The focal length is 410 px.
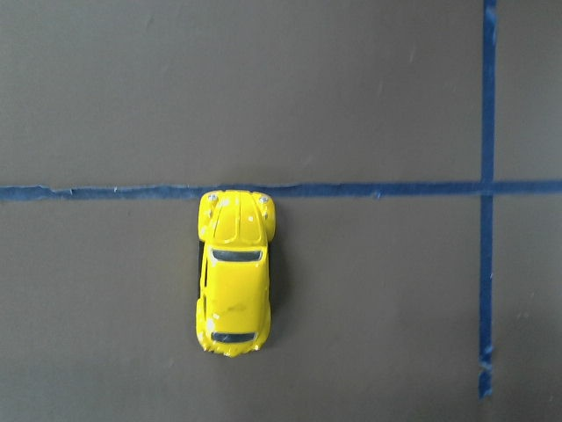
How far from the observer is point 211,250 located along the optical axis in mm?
240

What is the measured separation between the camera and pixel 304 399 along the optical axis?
286 mm

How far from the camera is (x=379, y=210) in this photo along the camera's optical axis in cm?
28.4

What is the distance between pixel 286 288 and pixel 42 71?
20.4cm

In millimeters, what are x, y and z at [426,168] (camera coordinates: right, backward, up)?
(102, -287, 32)

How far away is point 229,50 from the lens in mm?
262

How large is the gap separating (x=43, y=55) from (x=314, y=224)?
0.198 m

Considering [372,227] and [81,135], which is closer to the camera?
[81,135]

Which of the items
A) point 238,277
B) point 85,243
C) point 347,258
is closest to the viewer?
point 238,277

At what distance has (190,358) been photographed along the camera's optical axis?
0.892 feet

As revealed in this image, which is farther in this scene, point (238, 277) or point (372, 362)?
point (372, 362)

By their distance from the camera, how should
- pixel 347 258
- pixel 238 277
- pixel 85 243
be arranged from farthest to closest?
pixel 347 258
pixel 85 243
pixel 238 277

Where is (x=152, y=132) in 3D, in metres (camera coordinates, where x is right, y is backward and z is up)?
(-0.081, -0.258, 0.051)

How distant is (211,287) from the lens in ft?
0.764

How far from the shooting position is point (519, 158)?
0.975 ft

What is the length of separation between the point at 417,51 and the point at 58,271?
0.277 m

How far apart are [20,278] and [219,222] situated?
13.0 cm

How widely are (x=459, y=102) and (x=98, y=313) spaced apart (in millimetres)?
282

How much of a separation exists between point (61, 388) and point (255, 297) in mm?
143

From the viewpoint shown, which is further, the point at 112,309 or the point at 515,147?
the point at 515,147

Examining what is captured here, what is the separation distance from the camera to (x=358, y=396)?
29.2 cm

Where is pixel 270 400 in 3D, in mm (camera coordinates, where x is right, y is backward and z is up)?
(-7, -282, -129)

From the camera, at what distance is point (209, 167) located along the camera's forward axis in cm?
26.5
